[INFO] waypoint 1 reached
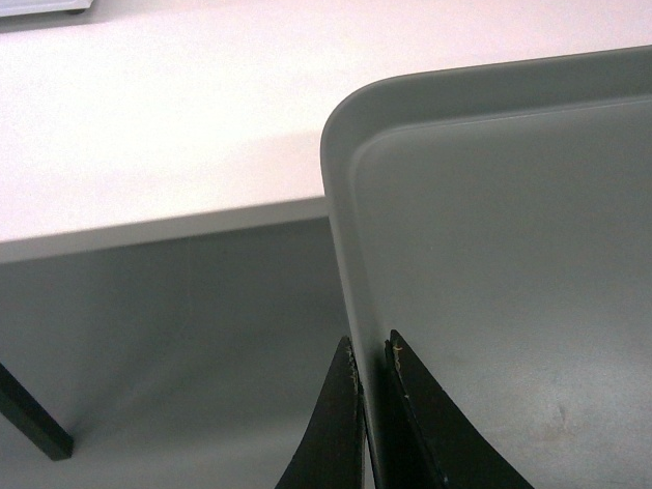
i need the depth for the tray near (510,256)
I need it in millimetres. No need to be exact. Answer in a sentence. The camera sees the tray near (510,256) at a depth of 119 millimeters.
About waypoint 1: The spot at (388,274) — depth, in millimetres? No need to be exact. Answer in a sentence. The estimated depth of the spot at (388,274) from the camera is 118 millimeters.
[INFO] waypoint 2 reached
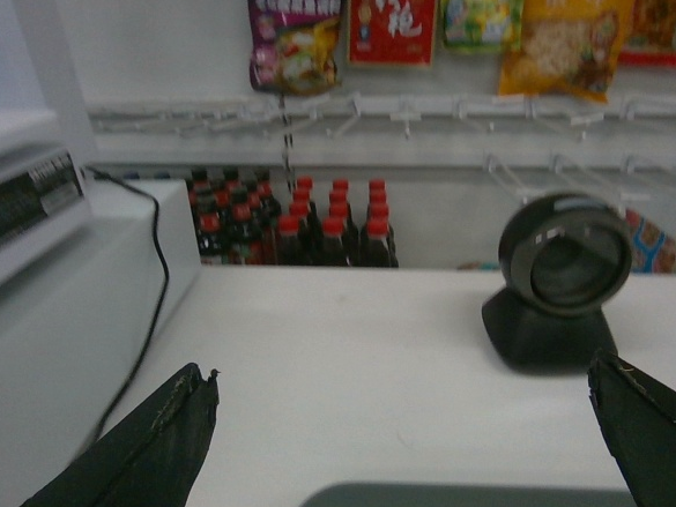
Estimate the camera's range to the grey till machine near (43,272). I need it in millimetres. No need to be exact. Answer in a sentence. The camera sees the grey till machine near (43,272) at a depth of 312 millimeters.
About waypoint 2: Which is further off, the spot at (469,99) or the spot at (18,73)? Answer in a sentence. Comparing the spot at (18,73) and the spot at (469,99), the more distant object is the spot at (469,99).
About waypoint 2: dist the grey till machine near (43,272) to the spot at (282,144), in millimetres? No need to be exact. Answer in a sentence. Measured in 3D, the distance from the grey till machine near (43,272) to the spot at (282,144) is 741 millimeters.
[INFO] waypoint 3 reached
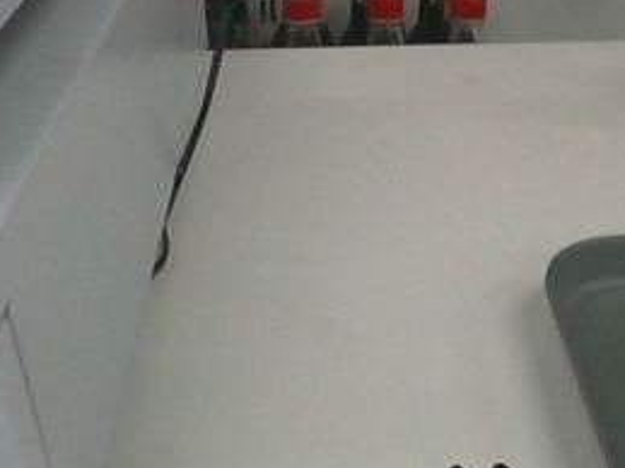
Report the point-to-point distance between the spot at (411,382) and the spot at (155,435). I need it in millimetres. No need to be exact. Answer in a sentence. Measured point to point, the spot at (411,382) and the spot at (155,435) are 88 millimeters apart.
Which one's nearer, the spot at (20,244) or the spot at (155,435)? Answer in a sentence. Comparing how far the spot at (20,244) and the spot at (155,435) are from the camera, the nearer is the spot at (20,244).
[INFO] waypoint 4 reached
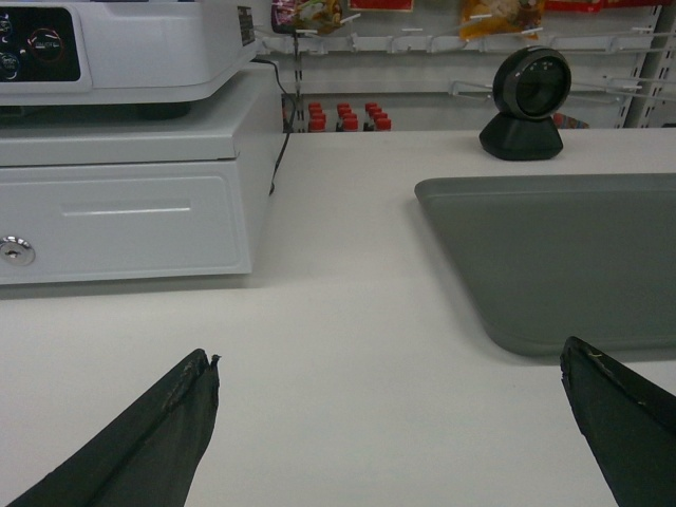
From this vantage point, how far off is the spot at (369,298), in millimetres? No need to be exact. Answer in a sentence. Seen from the camera, the spot at (369,298) lies at a depth of 304 millimeters.
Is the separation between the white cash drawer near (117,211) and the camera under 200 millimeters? no
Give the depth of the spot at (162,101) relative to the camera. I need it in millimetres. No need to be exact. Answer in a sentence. The depth at the spot at (162,101) is 243 millimeters.
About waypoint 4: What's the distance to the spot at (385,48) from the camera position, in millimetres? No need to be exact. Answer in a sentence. From where the picture was taken, the spot at (385,48) is about 1101 millimeters away.
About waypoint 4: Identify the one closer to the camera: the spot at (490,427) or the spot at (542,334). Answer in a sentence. The spot at (490,427) and the spot at (542,334) differ in depth, and the closer of them is the spot at (490,427).
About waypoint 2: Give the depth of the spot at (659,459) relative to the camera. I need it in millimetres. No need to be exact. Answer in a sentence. In camera coordinates, the spot at (659,459) has a depth of 78 millimeters.
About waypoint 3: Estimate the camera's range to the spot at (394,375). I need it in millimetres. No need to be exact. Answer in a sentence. Judging by eye, the spot at (394,375) is 340 millimeters from the camera.
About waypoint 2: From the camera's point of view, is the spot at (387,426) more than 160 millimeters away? yes
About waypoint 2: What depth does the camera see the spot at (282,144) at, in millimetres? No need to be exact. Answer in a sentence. The distance from the camera to the spot at (282,144) is 1006 millimeters.
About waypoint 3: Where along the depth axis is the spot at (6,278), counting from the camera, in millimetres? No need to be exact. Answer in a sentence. Judging by eye, the spot at (6,278) is 203 millimeters from the camera.
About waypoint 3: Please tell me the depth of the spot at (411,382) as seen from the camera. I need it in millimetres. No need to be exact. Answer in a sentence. Along the camera's viewing axis, the spot at (411,382) is 335 millimeters out.
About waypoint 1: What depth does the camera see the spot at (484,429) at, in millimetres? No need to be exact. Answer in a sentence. The range from the camera to the spot at (484,429) is 93 millimeters.
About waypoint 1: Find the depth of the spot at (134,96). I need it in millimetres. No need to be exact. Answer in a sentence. The spot at (134,96) appears at a camera distance of 348 millimeters.
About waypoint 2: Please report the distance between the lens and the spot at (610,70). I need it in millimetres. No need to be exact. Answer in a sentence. The camera is separated from the spot at (610,70) by 815 millimeters.
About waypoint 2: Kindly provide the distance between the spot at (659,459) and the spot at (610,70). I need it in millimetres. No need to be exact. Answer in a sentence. The Euclidean distance from the spot at (659,459) to the spot at (610,70) measures 924 millimeters.
